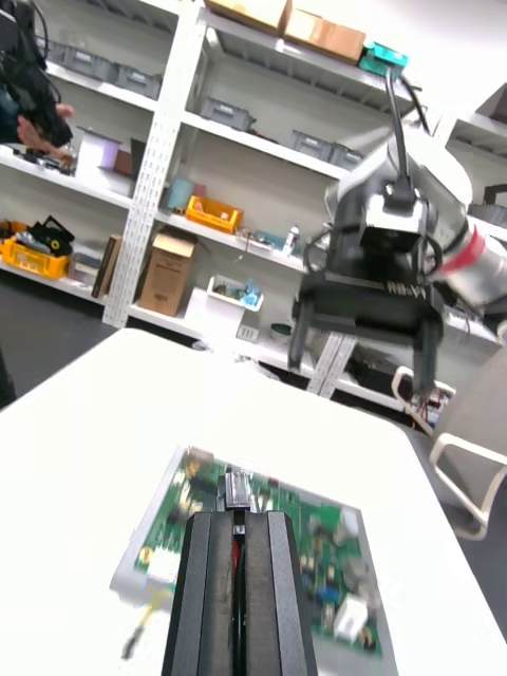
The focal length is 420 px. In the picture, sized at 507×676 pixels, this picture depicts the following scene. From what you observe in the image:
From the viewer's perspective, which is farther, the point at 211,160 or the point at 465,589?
the point at 211,160

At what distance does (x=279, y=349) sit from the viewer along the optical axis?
9.962 feet

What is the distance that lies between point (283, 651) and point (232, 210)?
2813 millimetres

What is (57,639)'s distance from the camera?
34.8cm

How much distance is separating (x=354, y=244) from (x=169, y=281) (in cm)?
248.6

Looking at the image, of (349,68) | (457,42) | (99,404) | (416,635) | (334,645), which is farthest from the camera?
(457,42)

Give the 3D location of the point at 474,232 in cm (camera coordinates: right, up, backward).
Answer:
(25.9, 12.0, -47.4)

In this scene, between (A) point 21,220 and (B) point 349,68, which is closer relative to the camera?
(B) point 349,68

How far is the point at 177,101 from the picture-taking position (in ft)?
7.740

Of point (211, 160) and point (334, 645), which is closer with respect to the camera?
point (334, 645)

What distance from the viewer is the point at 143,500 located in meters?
0.528

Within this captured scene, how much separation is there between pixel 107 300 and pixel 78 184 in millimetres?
754

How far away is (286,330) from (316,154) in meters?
1.240

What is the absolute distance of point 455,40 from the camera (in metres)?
2.555

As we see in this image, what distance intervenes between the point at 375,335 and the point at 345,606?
0.213 m

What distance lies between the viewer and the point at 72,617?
0.368m

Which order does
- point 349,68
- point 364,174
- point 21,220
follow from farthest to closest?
point 21,220, point 349,68, point 364,174

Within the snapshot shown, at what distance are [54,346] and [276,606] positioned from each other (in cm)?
254.1

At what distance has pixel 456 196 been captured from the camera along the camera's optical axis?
0.415 m

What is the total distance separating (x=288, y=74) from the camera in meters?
2.697

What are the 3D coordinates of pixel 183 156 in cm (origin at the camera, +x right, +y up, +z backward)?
(-45.5, 122.8, -281.8)

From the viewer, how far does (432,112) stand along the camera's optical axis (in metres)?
2.375

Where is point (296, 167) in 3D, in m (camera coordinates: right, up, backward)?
(0.319, 1.165, -2.843)
